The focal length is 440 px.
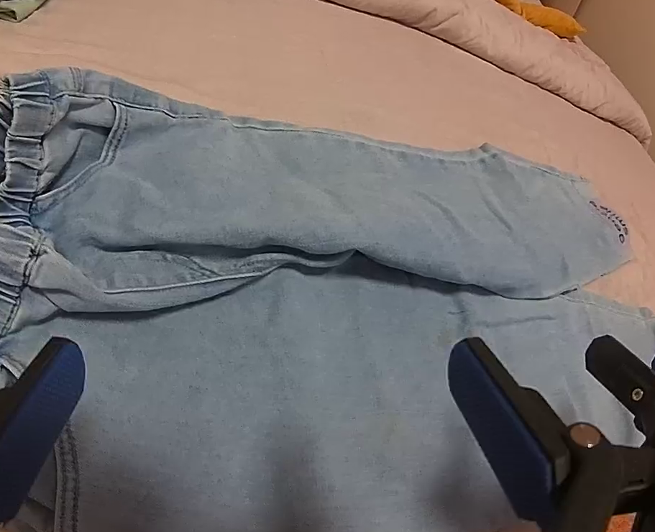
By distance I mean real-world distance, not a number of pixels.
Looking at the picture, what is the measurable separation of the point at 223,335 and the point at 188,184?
9.7 cm

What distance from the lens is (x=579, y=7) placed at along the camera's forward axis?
1.353m

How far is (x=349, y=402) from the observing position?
0.232m

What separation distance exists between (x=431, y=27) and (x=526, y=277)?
482 millimetres

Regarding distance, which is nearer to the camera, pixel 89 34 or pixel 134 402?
pixel 134 402

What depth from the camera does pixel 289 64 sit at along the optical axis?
1.376 ft

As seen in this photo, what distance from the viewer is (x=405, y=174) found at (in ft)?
1.208

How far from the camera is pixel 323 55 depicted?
1.498ft

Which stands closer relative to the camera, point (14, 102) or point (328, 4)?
point (14, 102)

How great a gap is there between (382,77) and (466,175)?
0.163 metres

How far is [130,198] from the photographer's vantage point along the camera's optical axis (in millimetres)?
234

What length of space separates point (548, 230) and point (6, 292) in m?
0.435

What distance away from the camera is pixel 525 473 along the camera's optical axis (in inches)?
2.96

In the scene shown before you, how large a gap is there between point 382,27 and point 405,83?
6.36 inches

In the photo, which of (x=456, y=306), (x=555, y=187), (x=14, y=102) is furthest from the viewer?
(x=555, y=187)

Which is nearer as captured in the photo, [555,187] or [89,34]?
[89,34]

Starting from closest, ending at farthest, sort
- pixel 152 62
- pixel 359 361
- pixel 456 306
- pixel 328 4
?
pixel 359 361, pixel 456 306, pixel 152 62, pixel 328 4

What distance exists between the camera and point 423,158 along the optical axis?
39.8 centimetres

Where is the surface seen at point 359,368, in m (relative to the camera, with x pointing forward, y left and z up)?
(0.247, -0.019, -0.058)

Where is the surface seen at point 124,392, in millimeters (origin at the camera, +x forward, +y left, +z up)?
(187, 94, -62)

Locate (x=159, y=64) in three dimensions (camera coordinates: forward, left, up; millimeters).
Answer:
(343, 148, 179)

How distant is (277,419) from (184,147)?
18.6 centimetres

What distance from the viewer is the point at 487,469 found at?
0.778 ft
